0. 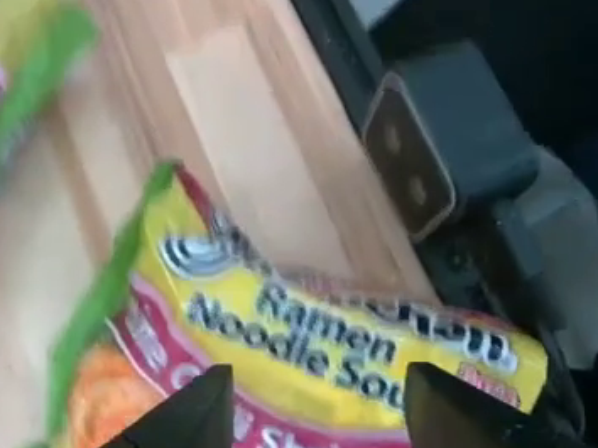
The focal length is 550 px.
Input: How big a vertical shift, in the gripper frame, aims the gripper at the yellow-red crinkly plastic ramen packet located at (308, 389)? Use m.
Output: down: 0.017 m
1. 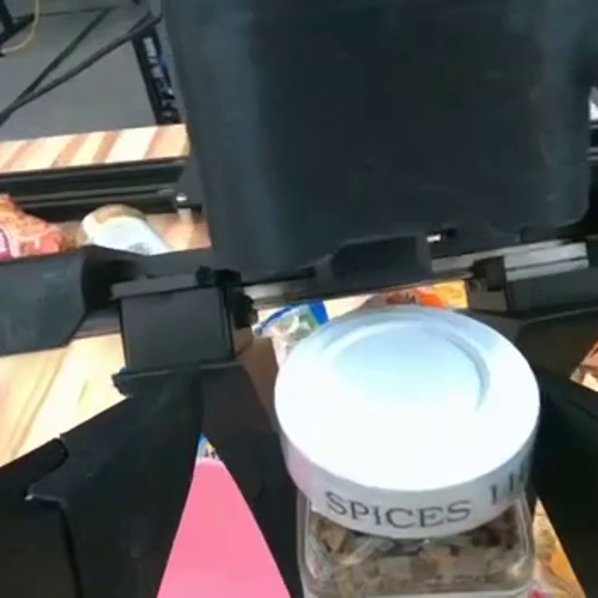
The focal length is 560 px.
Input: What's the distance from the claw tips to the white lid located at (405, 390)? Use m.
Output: 0.020 m
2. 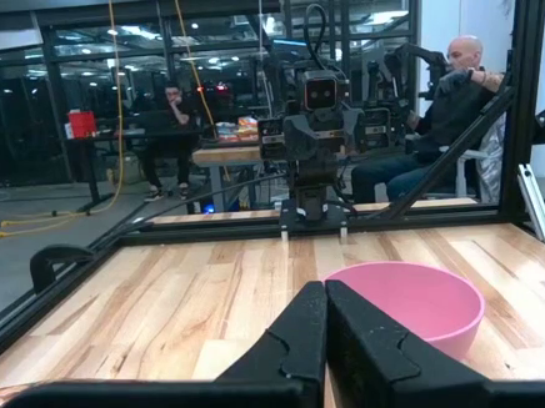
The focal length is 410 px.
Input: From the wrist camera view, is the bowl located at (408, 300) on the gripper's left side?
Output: no
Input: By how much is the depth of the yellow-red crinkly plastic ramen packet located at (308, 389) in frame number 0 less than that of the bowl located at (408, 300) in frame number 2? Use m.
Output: 0.276 m
